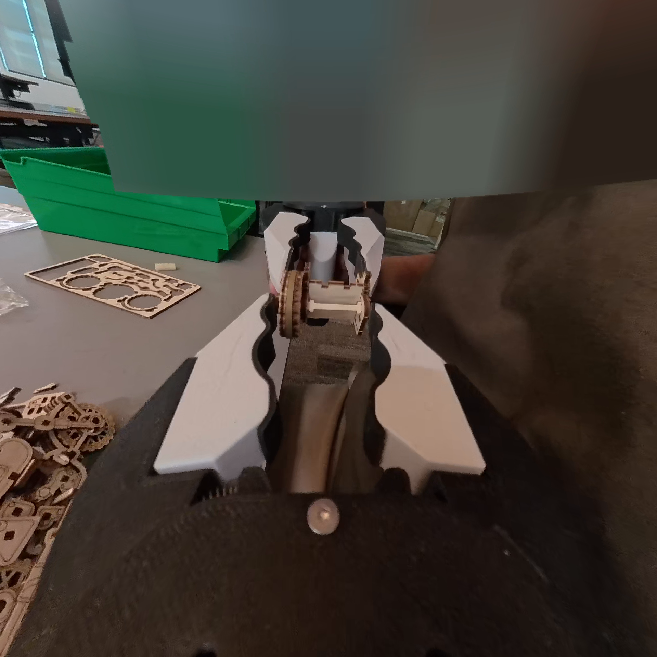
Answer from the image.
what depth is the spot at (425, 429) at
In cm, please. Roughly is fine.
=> 7 centimetres.
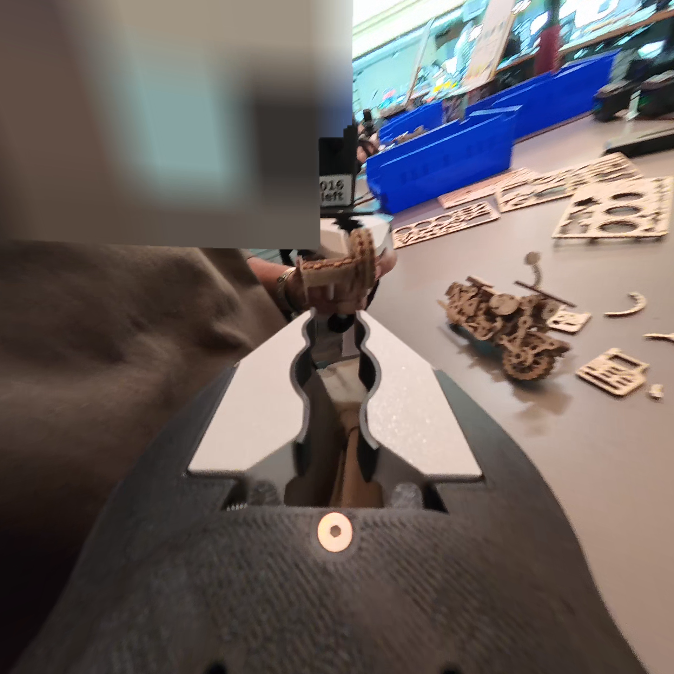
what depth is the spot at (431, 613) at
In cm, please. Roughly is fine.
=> 4 centimetres.
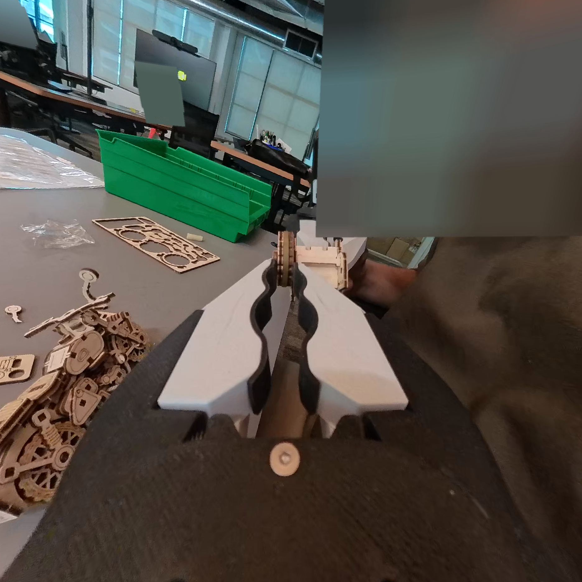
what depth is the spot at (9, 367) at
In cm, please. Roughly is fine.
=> 16 centimetres.
